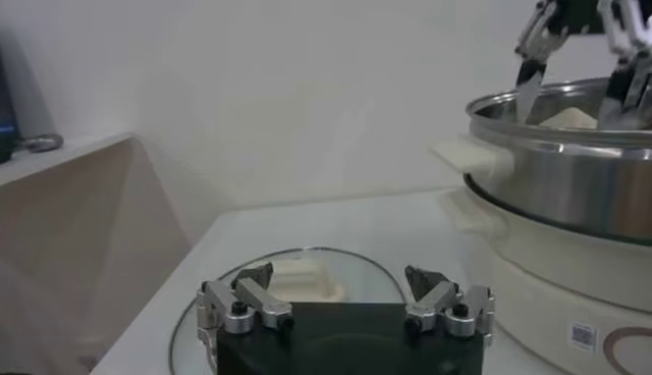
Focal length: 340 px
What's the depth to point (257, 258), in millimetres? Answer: Estimated at 546mm.
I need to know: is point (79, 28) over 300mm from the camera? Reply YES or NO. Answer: YES
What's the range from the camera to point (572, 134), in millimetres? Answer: Roughly 220mm.
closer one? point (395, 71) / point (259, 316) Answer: Should be point (259, 316).
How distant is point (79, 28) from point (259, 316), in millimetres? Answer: I'd say 755mm.
